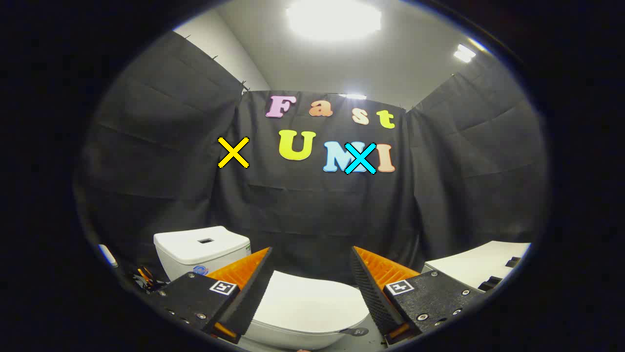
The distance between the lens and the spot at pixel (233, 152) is 1.22 m.
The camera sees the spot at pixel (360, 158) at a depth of 1.36 m.
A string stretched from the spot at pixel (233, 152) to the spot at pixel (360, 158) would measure 1.11 m.
